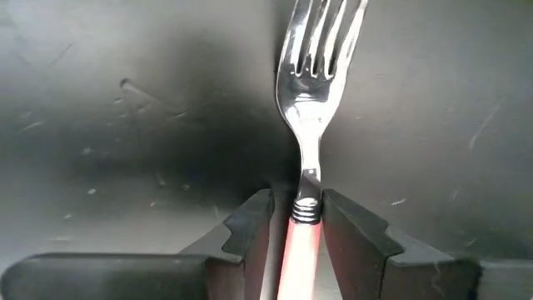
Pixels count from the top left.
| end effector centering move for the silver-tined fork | 2 millimeters right, 47 millimeters up. |
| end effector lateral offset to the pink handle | 2 millimeters right. |
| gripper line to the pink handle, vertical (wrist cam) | 7 millimeters down. |
